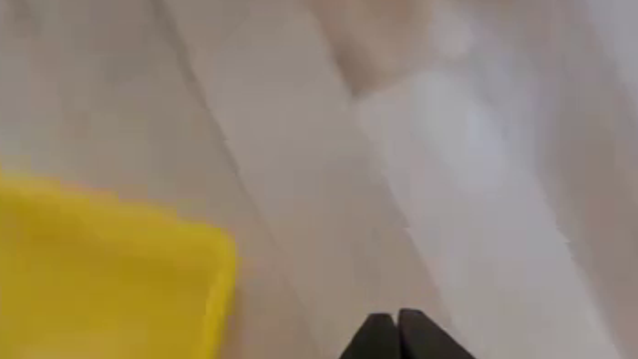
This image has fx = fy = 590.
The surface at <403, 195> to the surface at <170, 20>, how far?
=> about 0.102 metres
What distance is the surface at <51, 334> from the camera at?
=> about 0.205 metres
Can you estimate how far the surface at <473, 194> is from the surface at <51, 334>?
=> about 0.155 metres
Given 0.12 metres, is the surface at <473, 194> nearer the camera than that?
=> no
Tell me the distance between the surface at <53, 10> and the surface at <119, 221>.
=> about 0.080 metres
